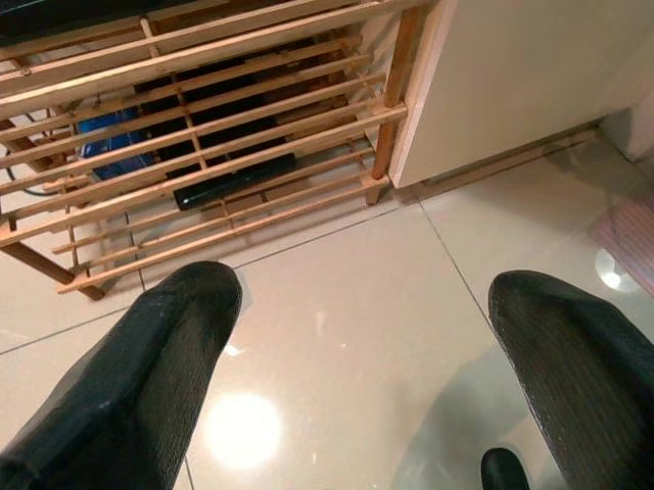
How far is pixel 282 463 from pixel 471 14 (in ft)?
2.280

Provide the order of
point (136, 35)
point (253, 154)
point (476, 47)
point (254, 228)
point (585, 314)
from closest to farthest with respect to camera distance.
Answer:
point (585, 314) < point (136, 35) < point (476, 47) < point (253, 154) < point (254, 228)

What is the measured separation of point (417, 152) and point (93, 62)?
0.520m

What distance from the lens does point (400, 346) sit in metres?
0.759

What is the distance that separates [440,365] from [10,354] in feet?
2.547

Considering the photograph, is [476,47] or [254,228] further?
[254,228]

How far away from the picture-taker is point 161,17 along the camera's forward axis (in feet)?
1.281

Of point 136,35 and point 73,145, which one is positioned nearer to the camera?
point 136,35

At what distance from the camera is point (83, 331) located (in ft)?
2.505

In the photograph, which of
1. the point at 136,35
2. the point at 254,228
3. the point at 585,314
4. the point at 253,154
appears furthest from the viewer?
the point at 254,228

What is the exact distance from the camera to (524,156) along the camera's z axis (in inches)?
35.88

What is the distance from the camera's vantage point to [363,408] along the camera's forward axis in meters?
0.716

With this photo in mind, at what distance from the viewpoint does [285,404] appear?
2.359 ft

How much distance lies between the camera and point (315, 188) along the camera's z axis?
865mm

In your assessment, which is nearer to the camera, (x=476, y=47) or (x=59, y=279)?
(x=476, y=47)

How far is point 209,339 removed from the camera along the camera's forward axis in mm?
84

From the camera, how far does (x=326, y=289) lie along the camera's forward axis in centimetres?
80.2

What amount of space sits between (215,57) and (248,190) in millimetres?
445

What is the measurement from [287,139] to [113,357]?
28.57 inches

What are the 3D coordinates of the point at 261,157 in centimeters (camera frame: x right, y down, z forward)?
(-11.0, -13.6, 65.6)

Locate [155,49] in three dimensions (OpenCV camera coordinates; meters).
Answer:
(-0.161, -0.179, 0.380)

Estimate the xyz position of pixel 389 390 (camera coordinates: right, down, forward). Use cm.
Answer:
(10.3, 25.7, 72.7)

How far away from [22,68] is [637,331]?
467 mm
